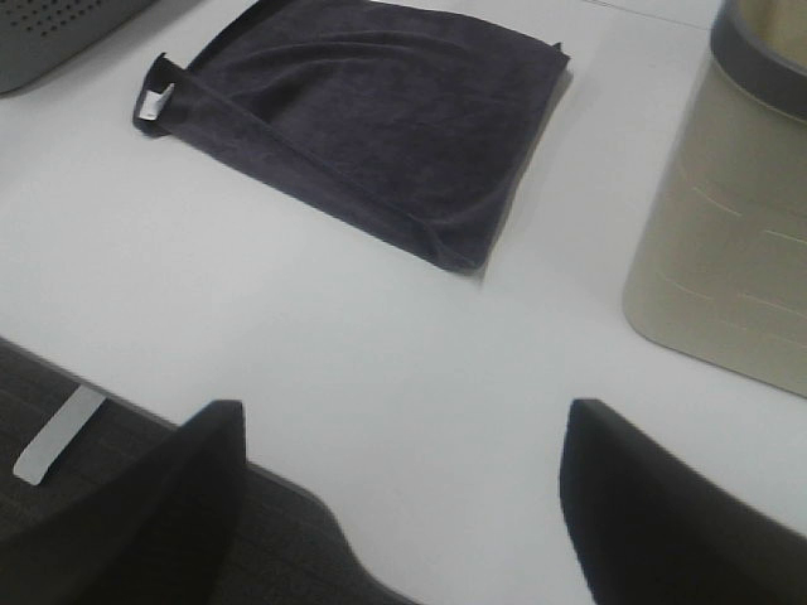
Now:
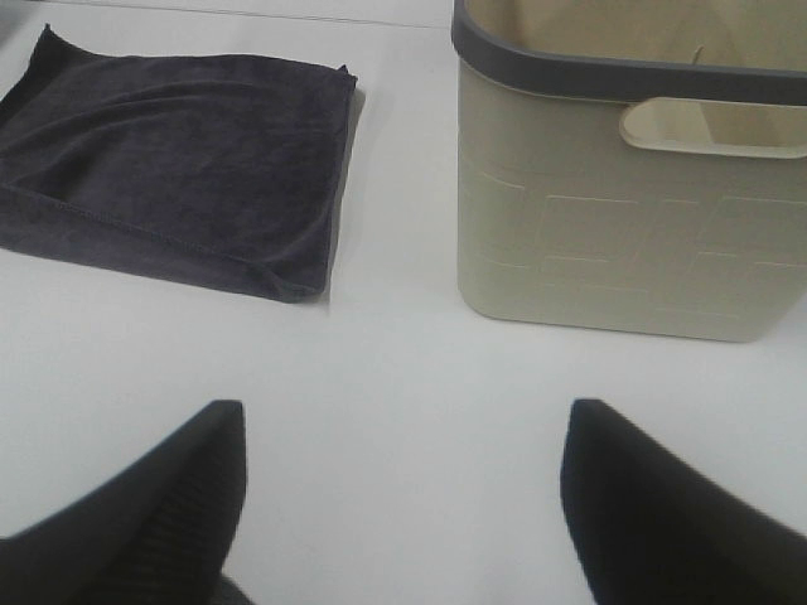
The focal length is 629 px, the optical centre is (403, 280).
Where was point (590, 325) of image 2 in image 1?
[763, 380]
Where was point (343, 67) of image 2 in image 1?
[558, 44]
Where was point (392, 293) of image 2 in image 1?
[550, 287]
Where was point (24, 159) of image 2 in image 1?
[242, 77]
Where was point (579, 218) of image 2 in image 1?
[793, 263]
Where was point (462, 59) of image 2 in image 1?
[716, 64]
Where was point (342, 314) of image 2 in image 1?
[494, 294]
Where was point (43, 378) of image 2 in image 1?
[216, 279]
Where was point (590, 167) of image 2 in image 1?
out of view
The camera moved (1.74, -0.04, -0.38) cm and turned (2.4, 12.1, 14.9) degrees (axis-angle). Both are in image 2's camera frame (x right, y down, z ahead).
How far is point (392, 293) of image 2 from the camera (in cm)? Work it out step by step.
Same point in image 1: (550, 287)
Lens distortion: small
Without the rotation = (550, 287) rotated by (-2.4, -12.1, -14.9) degrees = (416, 293)
Disparity in x = 416 - 392 = 24 px
Pixels from centre = 416 - 403 = 13 px
Depth = (focal length · move right - pixels from centre · move ahead) / disparity = (629 · 1.74 - 13 · (-0.38)) / 24 = (1094.46 - (-4.94)) / 24 = 1099.4 / 24 = 45.8 cm
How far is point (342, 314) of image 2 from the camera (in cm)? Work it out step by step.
Same point in image 1: (494, 294)
Lens distortion: small
Without the rotation = (494, 294) rotated by (-2.4, -12.1, -14.9) degrees = (366, 313)
Disparity in x = 366 - 342 = 24 px
Pixels from centre = 366 - 403 = -37 px
Depth = (focal length · move right - pixels from centre · move ahead) / disparity = (629 · 1.74 - (-37) · (-0.38)) / 24 = (1094.46 - 14.06) / 24 = 1080.4 / 24 = 45.0 cm
